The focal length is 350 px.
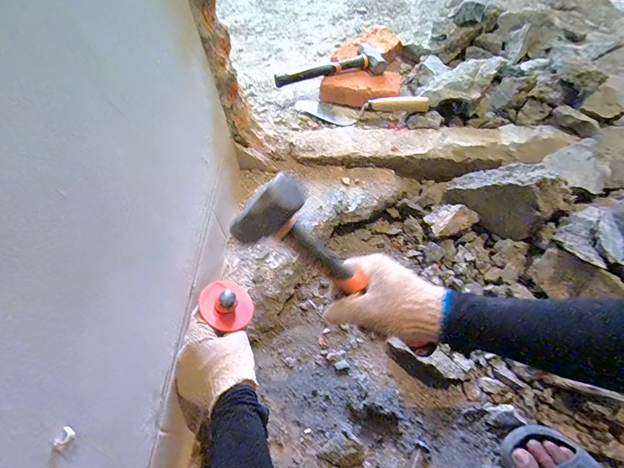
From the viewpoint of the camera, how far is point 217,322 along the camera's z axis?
0.477 metres

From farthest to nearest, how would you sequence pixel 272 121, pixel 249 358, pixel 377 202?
pixel 272 121 > pixel 377 202 > pixel 249 358

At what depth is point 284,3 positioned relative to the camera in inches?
49.44

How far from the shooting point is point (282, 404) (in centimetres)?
58.5

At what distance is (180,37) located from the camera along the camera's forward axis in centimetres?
49.9

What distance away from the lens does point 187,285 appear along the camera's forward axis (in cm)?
50.0

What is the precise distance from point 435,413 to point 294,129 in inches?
26.65

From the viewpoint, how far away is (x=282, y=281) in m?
0.660

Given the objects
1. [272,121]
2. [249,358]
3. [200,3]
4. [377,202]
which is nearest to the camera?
[249,358]

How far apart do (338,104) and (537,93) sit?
46.7 centimetres

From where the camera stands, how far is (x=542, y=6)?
47.45 inches

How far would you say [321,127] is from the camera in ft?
2.835

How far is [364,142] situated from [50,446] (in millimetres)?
729

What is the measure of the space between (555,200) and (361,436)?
52.5cm

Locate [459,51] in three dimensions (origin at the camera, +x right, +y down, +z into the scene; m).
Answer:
(0.404, -0.499, 0.946)

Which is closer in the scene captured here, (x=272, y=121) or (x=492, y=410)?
(x=492, y=410)

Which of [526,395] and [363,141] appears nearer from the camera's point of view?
[526,395]

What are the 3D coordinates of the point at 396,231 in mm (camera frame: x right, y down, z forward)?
(183, -6, 755)

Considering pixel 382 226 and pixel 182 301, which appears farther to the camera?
pixel 382 226

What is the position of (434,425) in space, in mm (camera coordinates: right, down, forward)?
(198, 310, 560)

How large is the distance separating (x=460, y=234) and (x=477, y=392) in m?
0.294

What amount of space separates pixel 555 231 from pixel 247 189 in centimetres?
60.7

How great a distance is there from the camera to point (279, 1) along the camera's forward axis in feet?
4.126
